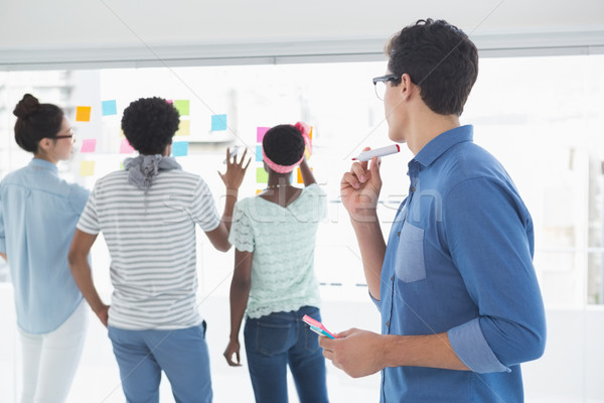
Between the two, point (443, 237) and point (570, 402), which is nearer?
point (443, 237)

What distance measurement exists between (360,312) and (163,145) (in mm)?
1289

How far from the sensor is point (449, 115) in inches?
33.9

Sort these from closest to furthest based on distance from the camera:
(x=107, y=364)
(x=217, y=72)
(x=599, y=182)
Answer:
(x=217, y=72) < (x=107, y=364) < (x=599, y=182)

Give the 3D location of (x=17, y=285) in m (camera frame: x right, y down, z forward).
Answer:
(-1.15, 0.34, 1.88)

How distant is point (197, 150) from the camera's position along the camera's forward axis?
2.26 metres

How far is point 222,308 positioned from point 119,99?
1.18 m

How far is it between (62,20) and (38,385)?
4.93ft

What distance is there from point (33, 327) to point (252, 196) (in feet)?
3.35

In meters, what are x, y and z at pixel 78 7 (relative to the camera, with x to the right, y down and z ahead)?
(-0.95, -0.82, 1.96)

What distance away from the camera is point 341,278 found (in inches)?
93.2

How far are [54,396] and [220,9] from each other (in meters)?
1.66

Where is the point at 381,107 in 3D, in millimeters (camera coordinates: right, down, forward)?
(363, -432, 2133)

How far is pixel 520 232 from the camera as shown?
668 mm

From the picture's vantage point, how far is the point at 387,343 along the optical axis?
0.76 metres

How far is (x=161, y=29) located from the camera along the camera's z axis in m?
1.93

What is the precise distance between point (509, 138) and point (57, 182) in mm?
2307

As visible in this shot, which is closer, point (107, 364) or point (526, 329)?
point (526, 329)

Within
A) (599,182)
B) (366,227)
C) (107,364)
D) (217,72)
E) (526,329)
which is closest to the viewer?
(526,329)

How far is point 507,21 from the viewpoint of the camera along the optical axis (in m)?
1.76

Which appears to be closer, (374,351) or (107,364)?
(374,351)

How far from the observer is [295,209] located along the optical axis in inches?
64.2

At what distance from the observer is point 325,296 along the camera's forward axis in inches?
94.2
